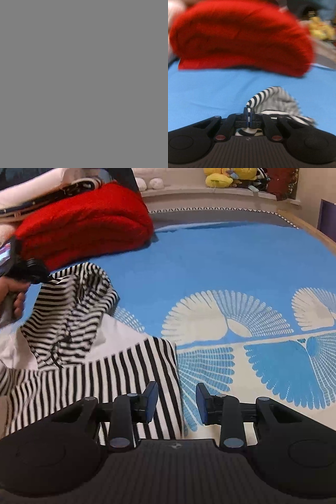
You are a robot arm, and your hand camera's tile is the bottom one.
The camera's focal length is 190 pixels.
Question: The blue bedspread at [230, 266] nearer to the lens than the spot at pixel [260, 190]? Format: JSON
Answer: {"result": true}

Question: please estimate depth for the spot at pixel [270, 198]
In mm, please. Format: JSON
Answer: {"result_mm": 831}

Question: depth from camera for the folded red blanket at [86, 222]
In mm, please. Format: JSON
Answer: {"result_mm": 496}

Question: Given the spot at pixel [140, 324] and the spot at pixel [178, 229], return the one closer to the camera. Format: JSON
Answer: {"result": "spot at pixel [140, 324]"}

